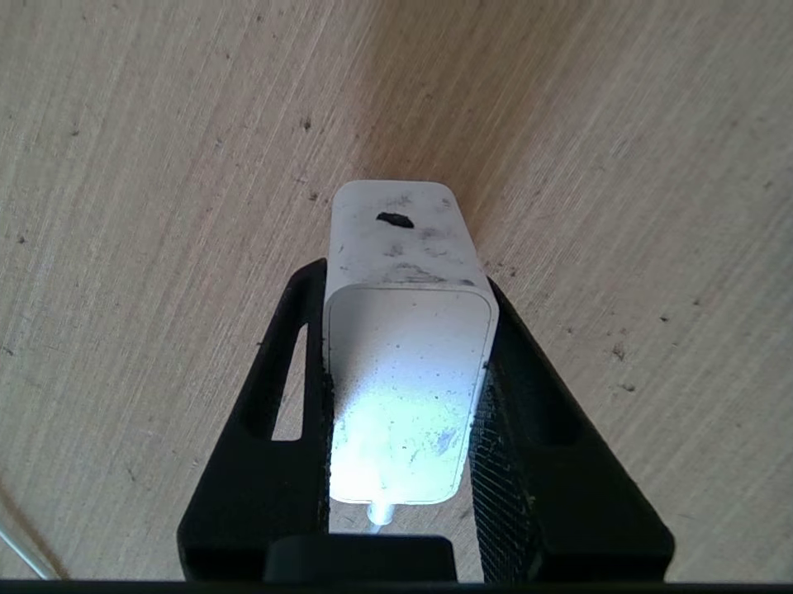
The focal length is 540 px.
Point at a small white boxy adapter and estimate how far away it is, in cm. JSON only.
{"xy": [412, 308], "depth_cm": 9.2}
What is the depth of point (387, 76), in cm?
13.3
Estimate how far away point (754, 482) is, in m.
0.144
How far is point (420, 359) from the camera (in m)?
0.097
